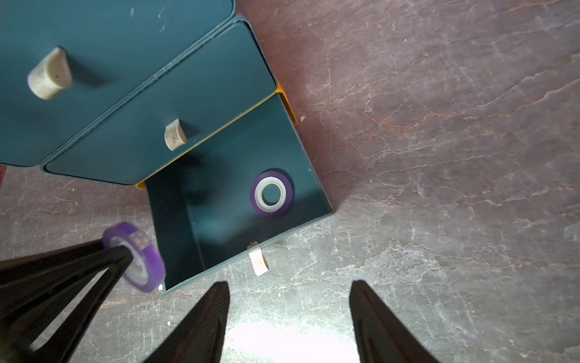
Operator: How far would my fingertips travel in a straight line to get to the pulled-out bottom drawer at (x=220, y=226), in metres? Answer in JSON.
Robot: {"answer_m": 0.193}
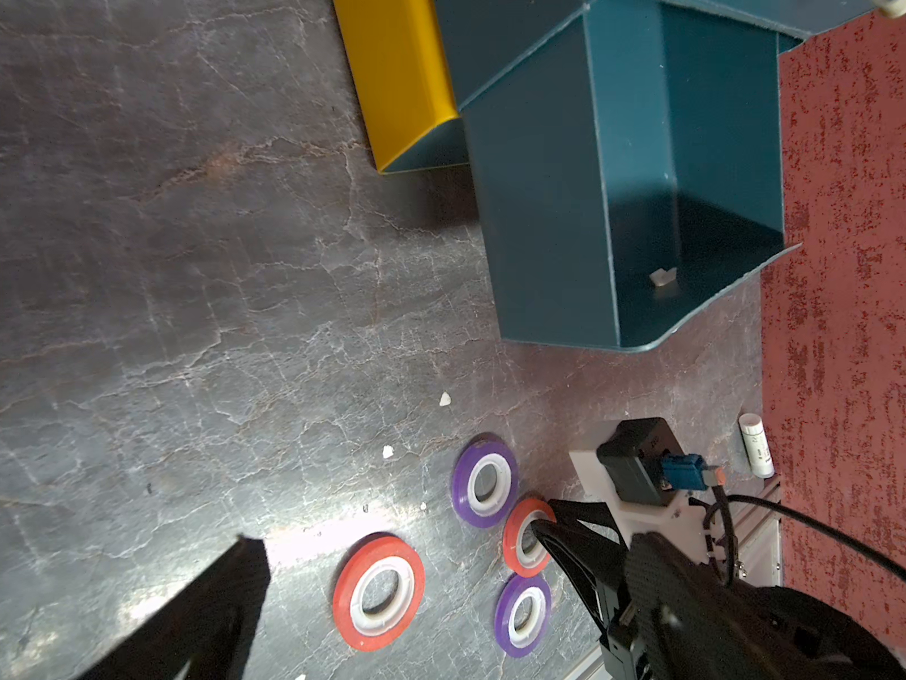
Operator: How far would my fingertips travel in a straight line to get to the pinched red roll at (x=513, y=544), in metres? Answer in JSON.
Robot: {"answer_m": 0.206}
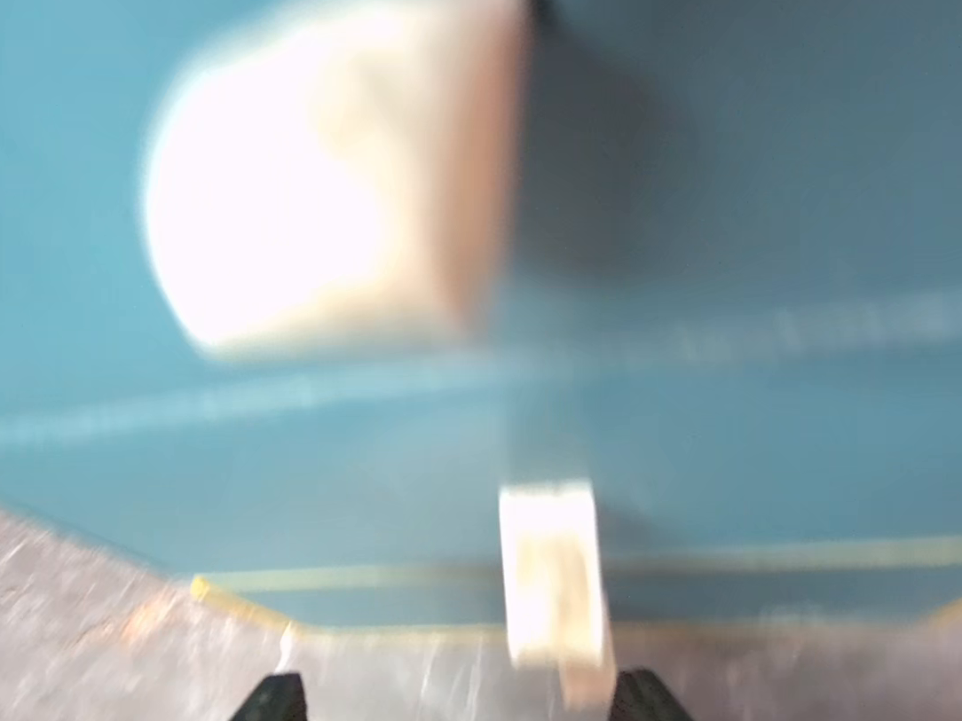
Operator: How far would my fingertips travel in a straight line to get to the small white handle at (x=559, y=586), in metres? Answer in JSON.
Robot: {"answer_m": 0.028}
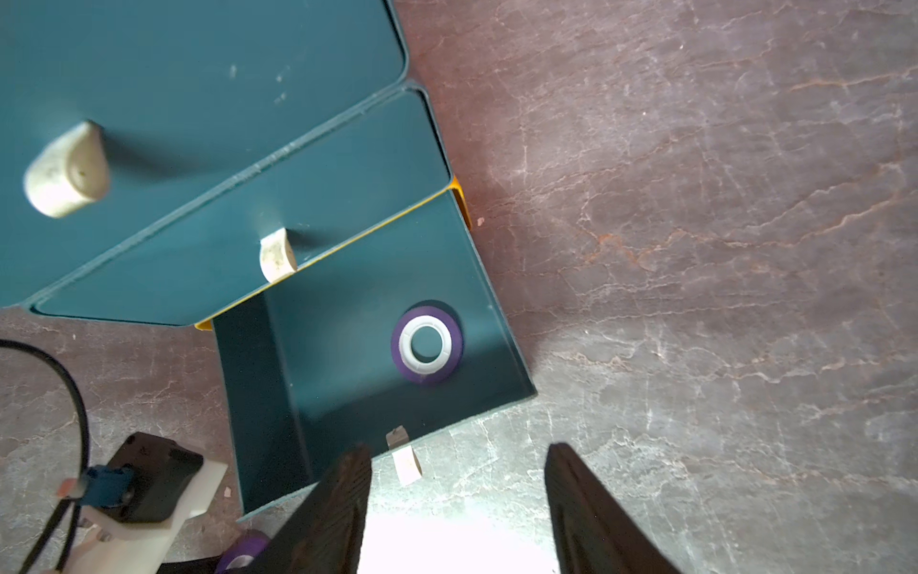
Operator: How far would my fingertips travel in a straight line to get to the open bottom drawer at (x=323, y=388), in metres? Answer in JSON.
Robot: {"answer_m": 0.194}
